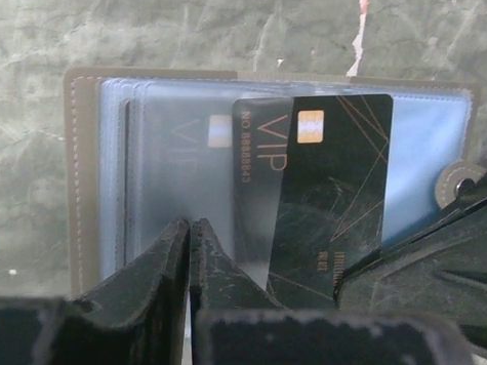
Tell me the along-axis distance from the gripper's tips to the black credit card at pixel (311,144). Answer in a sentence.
Measured along the approach axis, the fingertips are short of the black credit card at pixel (311,144) by 0.9 inches.
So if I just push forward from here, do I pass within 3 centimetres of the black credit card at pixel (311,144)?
No
